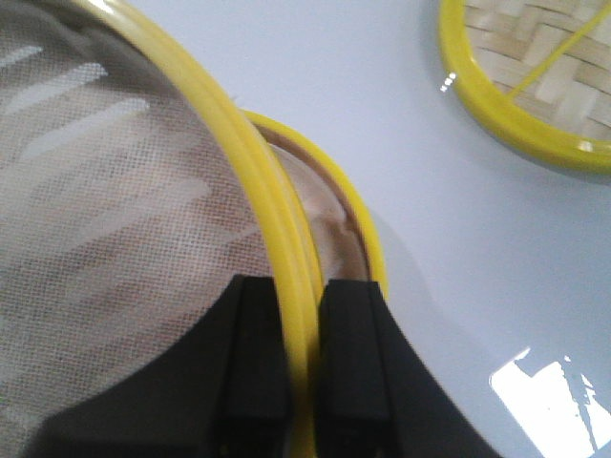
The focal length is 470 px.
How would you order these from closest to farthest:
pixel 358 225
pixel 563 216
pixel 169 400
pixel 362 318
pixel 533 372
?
1. pixel 169 400
2. pixel 362 318
3. pixel 358 225
4. pixel 533 372
5. pixel 563 216

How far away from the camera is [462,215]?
0.303 m

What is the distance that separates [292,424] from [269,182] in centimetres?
4.6

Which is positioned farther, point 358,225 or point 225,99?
point 358,225

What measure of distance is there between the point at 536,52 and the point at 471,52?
39 mm

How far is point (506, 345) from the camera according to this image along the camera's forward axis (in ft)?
0.919

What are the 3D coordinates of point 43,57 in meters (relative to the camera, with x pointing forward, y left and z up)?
(0.135, 0.075, 0.043)

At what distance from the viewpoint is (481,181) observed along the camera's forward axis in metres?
0.307

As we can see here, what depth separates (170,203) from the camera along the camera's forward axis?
0.455 ft

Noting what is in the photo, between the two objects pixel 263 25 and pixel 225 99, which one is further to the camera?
pixel 263 25

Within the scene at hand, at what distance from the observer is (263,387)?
77 mm

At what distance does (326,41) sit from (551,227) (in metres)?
0.199

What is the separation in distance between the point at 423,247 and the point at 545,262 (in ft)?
0.243

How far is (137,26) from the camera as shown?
101 mm

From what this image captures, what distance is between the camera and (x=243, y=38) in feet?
1.145

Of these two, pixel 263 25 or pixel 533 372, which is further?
pixel 263 25

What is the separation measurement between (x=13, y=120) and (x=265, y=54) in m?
0.229

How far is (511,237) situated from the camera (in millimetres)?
297

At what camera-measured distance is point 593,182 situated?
0.303 m

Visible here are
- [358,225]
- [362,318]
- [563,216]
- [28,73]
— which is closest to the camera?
[362,318]

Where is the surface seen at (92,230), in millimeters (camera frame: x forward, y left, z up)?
(140, 64, -7)

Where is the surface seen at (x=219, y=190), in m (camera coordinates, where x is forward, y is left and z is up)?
(0.136, 0.025, 0.005)
